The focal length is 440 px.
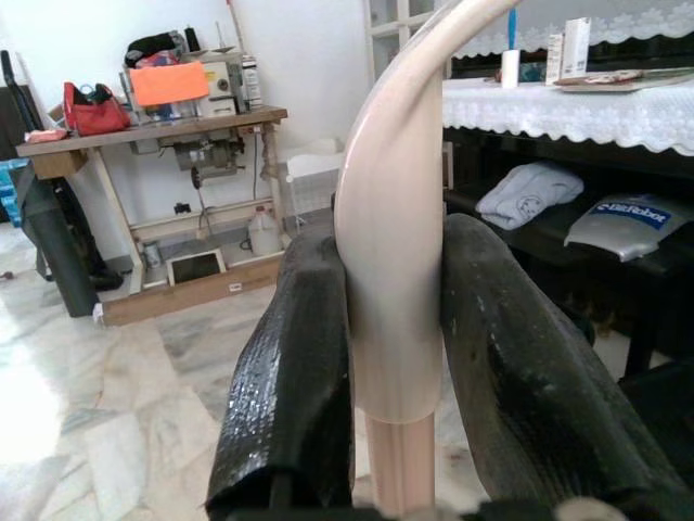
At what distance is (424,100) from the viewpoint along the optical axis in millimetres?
69

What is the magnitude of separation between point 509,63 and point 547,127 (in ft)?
0.963

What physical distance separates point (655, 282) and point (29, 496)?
1.475 metres

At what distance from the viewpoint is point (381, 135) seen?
0.070 m

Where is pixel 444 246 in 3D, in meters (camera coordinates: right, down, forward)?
(0.018, -0.001, 0.086)

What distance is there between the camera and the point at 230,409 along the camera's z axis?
2.72 inches

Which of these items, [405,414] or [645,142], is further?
[645,142]

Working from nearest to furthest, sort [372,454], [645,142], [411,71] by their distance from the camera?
[411,71], [372,454], [645,142]

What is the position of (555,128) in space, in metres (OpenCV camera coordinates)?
(0.483, -0.292, 1.038)

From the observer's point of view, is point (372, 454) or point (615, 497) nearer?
point (615, 497)

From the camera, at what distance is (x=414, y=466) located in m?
0.114

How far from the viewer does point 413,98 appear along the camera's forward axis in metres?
0.068

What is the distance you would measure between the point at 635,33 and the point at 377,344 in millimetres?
1327

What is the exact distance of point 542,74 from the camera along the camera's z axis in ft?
4.188

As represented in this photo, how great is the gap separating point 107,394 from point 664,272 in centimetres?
150.6

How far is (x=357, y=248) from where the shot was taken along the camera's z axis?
78mm

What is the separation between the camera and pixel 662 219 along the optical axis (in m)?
0.912

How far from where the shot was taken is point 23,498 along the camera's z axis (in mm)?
1053

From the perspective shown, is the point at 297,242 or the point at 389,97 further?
the point at 297,242

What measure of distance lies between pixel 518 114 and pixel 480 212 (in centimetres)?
26.3

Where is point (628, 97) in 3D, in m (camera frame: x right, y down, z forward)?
(0.558, -0.312, 0.887)

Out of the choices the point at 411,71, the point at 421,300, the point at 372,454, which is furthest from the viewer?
the point at 372,454

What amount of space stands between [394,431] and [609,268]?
3.136 ft
